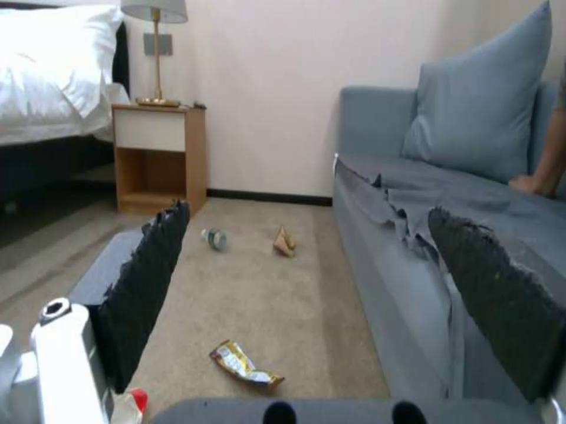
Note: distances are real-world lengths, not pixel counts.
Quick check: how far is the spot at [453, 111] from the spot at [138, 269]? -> 150.0 cm
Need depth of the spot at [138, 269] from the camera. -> 7.9 cm
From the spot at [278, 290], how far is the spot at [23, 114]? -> 102.8 cm
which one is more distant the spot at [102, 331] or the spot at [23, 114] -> the spot at [23, 114]
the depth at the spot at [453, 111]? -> 128.9 cm
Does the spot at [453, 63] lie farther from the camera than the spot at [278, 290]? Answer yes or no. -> yes
